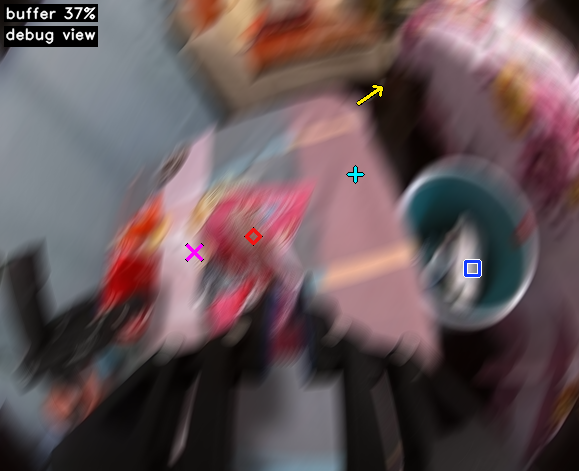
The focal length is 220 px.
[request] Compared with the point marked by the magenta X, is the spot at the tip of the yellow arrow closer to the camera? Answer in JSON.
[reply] {"estimate": false}
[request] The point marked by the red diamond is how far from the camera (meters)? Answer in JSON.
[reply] {"estimate_m": 0.119}
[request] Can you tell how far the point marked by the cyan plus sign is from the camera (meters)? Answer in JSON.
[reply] {"estimate_m": 0.256}
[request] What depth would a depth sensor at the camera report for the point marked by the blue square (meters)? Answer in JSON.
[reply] {"estimate_m": 0.278}
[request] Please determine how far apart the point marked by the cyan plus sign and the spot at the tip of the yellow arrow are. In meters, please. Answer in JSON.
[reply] {"estimate_m": 1.202}
